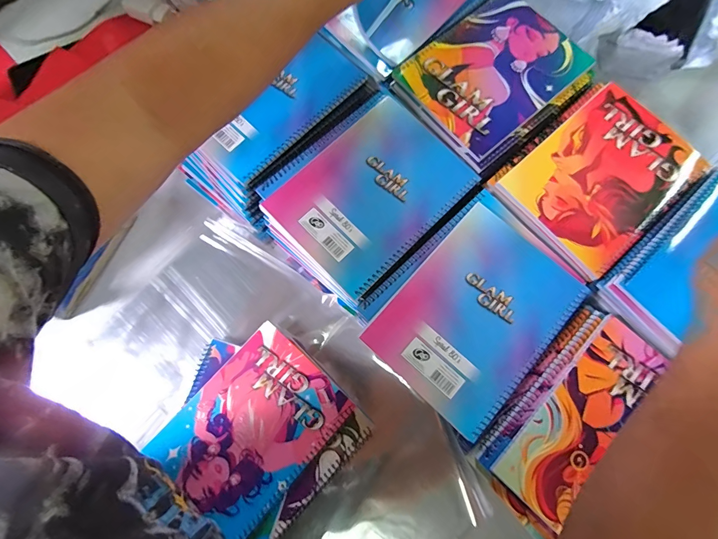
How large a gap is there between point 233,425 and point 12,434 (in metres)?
0.254

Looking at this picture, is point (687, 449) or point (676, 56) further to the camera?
point (676, 56)

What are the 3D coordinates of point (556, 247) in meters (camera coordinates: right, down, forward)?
(0.212, -0.024, 0.390)

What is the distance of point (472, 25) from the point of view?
17.37 inches

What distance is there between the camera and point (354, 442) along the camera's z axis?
1.363 feet

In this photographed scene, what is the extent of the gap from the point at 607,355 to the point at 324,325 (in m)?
0.310

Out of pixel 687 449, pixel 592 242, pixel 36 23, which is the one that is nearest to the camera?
pixel 687 449

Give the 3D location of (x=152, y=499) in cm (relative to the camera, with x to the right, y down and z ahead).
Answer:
(-14.6, 16.2, 25.6)

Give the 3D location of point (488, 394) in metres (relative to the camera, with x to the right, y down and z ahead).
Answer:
(0.125, 0.121, 0.351)

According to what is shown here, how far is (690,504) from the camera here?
7.91 inches

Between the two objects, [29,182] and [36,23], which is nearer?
[29,182]

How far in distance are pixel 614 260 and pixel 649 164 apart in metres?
0.124

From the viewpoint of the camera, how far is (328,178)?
0.398 meters

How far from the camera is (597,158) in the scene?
0.411 metres

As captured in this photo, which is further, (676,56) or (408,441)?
(408,441)

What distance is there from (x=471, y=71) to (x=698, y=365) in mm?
364

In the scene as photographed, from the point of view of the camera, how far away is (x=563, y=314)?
1.212 feet

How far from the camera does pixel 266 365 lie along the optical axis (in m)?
0.426

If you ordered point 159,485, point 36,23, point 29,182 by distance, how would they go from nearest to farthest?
1. point 29,182
2. point 159,485
3. point 36,23

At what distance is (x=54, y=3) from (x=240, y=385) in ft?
2.212

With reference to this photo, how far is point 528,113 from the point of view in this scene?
1.361ft

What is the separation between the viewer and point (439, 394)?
35.2cm

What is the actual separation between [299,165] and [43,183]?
255 mm
